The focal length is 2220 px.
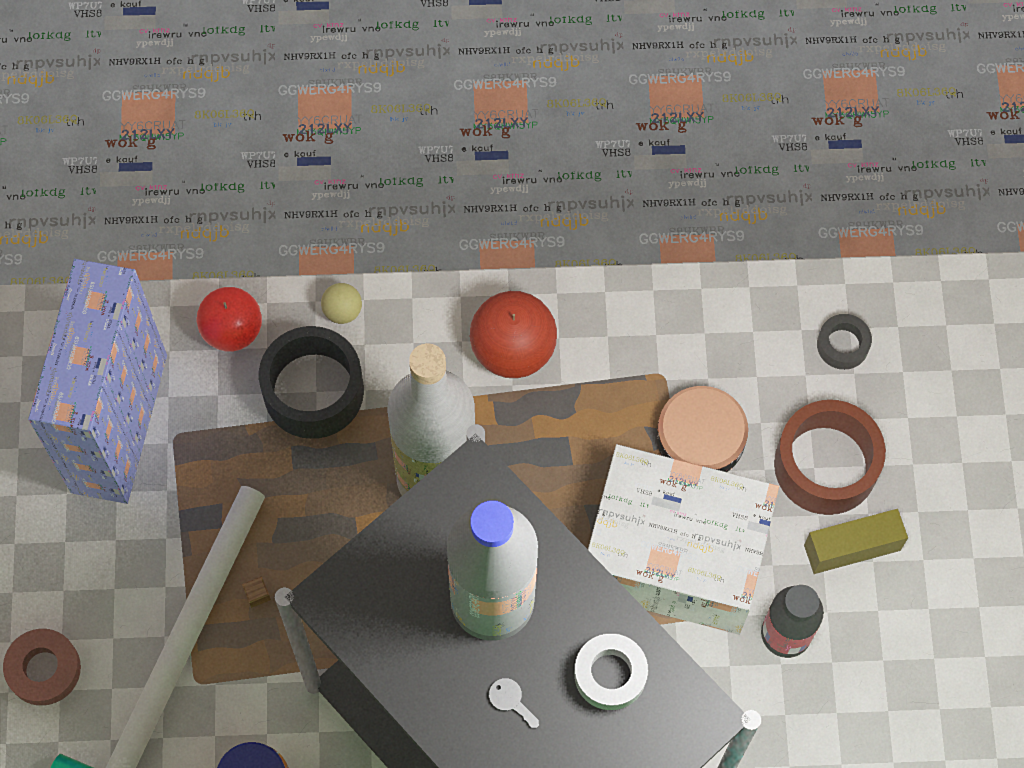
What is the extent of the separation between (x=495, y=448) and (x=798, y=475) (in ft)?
0.947

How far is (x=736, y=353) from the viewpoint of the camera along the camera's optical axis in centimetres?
215.5

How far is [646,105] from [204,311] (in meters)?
1.212

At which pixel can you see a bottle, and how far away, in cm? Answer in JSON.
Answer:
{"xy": [492, 571], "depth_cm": 158.6}

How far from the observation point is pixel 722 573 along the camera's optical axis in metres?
1.985

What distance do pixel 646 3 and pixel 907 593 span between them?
139.3 cm

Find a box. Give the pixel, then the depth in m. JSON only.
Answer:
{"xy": [99, 381], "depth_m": 1.918}

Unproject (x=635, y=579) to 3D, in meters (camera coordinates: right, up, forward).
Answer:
(0.110, -0.175, 1.982)

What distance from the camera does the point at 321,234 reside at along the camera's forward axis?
3.097 metres

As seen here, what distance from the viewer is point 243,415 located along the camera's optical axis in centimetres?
212.9

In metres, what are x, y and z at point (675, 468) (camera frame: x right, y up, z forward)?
(0.149, -0.077, 2.019)

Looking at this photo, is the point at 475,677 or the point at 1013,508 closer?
the point at 475,677

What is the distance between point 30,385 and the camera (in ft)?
7.014

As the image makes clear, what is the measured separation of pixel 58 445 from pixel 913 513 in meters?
0.796

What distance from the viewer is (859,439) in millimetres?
2110

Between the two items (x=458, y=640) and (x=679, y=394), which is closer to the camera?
(x=458, y=640)

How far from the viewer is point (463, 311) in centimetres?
216.9

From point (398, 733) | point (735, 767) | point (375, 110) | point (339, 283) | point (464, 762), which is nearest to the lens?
point (464, 762)

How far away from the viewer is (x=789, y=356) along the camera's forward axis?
215.5 cm
